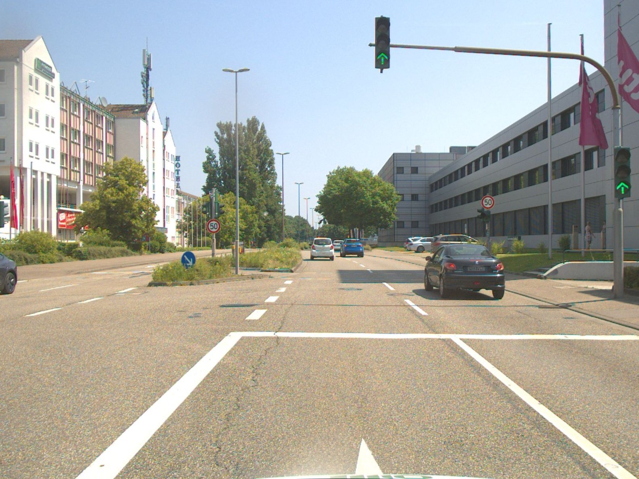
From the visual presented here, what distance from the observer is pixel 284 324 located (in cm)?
1151

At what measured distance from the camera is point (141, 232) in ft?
205

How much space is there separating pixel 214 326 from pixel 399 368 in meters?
4.57

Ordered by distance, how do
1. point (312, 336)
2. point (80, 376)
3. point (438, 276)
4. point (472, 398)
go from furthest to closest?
point (438, 276)
point (312, 336)
point (80, 376)
point (472, 398)

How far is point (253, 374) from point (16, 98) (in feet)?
192

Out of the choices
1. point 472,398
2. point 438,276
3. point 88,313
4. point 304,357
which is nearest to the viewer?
point 472,398

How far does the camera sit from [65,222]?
67.9 m

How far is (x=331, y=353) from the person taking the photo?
8.56 meters

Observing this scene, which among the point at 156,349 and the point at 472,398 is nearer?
the point at 472,398

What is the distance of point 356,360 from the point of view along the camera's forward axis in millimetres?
8101

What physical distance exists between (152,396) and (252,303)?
883 cm

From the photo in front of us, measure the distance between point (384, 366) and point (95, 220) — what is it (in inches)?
2195

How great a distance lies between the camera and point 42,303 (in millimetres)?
17143

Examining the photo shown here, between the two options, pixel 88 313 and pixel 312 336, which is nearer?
pixel 312 336

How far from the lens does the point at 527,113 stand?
179ft

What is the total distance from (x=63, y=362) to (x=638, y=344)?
314 inches

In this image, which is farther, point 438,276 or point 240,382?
point 438,276

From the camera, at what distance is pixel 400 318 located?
40.9 ft

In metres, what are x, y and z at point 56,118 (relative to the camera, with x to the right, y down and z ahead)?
(-26.11, -11.45, 65.26)

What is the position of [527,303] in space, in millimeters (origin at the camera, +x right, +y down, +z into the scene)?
(5014, 1470, 15362)

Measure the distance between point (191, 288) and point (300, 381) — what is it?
13.8 meters

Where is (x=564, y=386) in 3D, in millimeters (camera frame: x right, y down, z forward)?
(2560, 1471, 6660)

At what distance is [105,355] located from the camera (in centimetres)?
851
